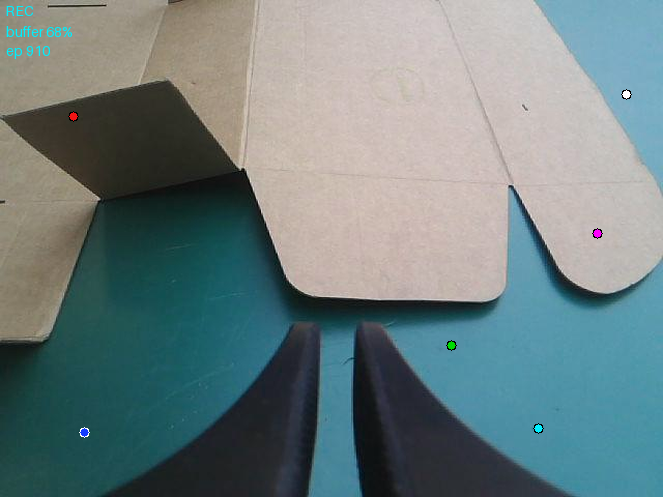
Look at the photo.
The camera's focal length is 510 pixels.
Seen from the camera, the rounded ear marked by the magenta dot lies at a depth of 32 centimetres.
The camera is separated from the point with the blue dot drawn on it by 24 centimetres.
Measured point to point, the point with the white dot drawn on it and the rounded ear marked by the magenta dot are 17 centimetres apart.
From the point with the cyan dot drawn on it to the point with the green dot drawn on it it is 5 centimetres.
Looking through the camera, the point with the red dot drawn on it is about 26 centimetres away.
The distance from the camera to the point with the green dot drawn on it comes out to 27 centimetres.
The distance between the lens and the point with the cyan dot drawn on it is 24 centimetres.
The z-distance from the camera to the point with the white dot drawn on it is 42 centimetres.
